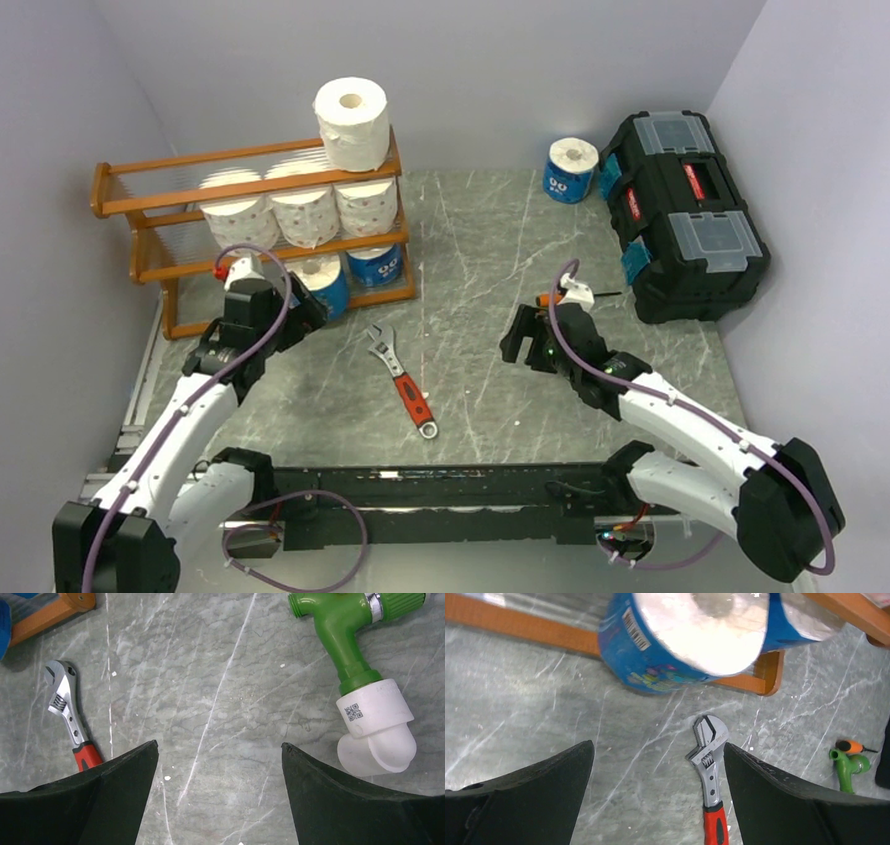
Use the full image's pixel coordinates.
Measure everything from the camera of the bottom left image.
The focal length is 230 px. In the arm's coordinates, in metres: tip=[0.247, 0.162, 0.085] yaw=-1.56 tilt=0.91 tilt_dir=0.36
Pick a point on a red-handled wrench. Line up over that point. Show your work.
Red-handled wrench: at (65, 705)
Where the gripper would land: (252, 735)
Error right in the image ≈ -0.250 m
Error up in the image ≈ 0.030 m
Image right, in the arm's axes = (cos(yaw), sin(yaw)) = (cos(-1.56), sin(-1.56)) = (0.011, -1.000)
Image up, in the arm's axes = (-sin(yaw), cos(yaw)) = (1.000, 0.011)
Move = error right × image right + error up × image up = -0.250 × (0.011, -1.000) + 0.030 × (1.000, 0.011) = (0.027, 0.250) m
Goal = tip + move = (0.247, 0.162) + (0.027, 0.250) = (0.274, 0.412) m
Length of the move = √(0.027² + 0.250²) = 0.251 m
Lined up before moving (within 0.02 m)? 0.251 ≥ 0.02, so no
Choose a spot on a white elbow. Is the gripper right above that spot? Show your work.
White elbow: at (377, 711)
Where the gripper would land: (252, 735)
Error right in the image ≈ 0.094 m
Error up in the image ≈ 0.024 m
Image right, in the arm's axes = (cos(yaw), sin(yaw)) = (cos(-1.56), sin(-1.56)) = (0.011, -1.000)
Image up, in the arm's axes = (-sin(yaw), cos(yaw)) = (1.000, 0.011)
Move = error right × image right + error up × image up = 0.094 × (0.011, -1.000) + 0.024 × (1.000, 0.011) = (0.025, -0.094) m
Goal = tip + move = (0.247, 0.162) + (0.025, -0.094) = (0.272, 0.068) m
Length of the move = √(0.025² + (-0.094)²) = 0.097 m
Lined up (within 0.02 m)? 0.097 ≥ 0.02, so no
